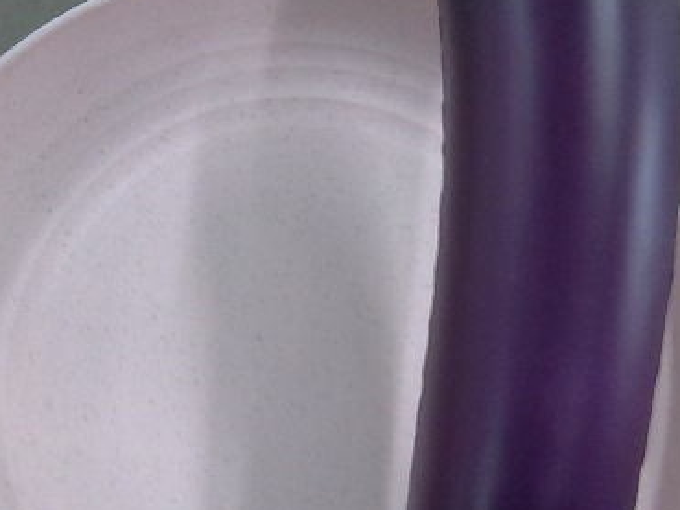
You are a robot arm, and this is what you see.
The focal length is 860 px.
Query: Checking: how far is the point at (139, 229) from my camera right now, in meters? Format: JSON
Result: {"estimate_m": 0.26}
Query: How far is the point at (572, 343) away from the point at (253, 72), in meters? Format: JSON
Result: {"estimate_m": 0.17}
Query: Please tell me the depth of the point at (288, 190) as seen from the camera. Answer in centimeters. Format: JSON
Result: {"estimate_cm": 25}
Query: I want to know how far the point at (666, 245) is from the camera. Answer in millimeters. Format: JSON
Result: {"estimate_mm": 111}
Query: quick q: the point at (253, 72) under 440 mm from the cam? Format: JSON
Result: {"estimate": true}
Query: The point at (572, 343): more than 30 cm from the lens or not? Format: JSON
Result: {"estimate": false}
